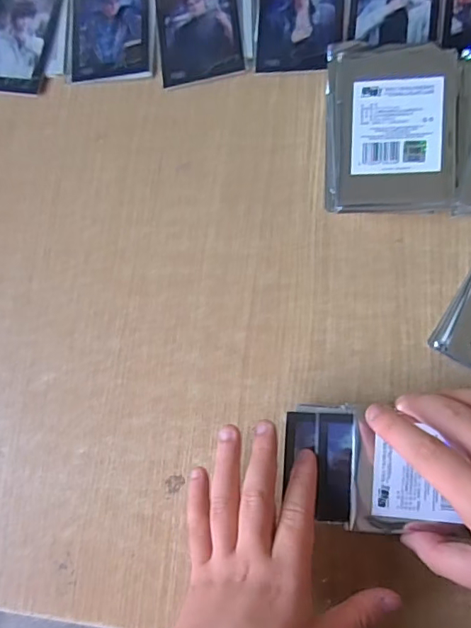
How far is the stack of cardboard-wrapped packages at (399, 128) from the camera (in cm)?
35.0
